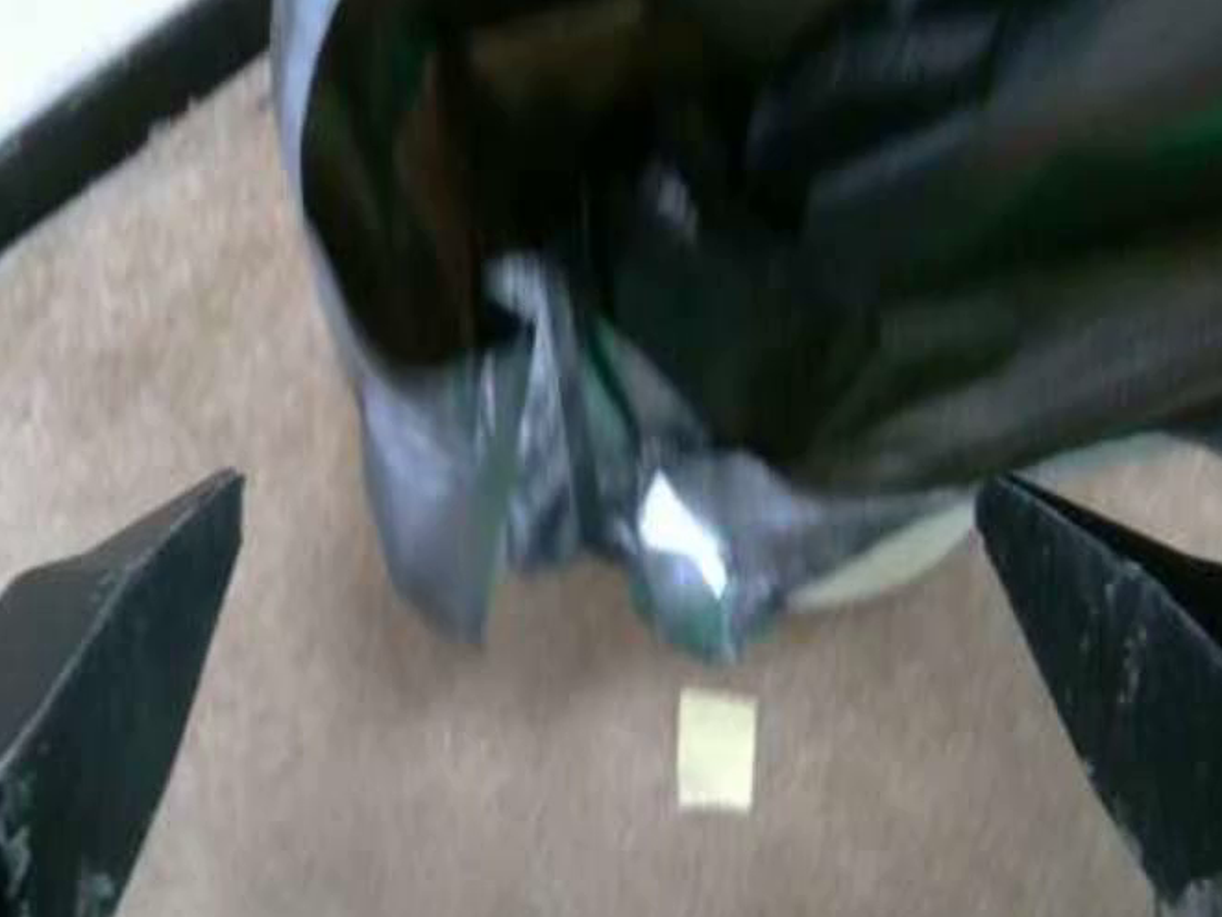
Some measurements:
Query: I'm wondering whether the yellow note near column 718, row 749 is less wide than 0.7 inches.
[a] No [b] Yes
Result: a
